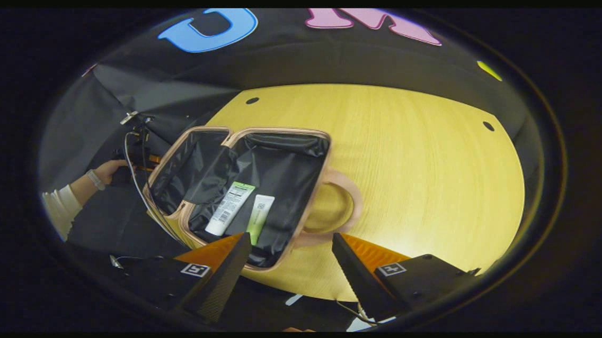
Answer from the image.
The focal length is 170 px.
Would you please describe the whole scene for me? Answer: A wide-angle view shows a light wood table with an open case on it, lined in black and edged in a pinkish colour, holding two tubes. The dark jaws of a gripper with orange parts reach in from the bottom, and a person's hand and wrist are visible at the left. The background is dark, with large blue and pink letter shapes at the top.
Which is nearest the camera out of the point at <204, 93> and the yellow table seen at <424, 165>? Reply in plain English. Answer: It looks like the yellow table seen at <424, 165> is nearer.
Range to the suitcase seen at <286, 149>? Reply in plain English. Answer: Estimated at 358 millimeters.
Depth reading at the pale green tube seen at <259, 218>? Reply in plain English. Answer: Approximately 292 millimeters.
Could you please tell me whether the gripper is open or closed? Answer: The gripper is open, with a wide gap between its two jaws.
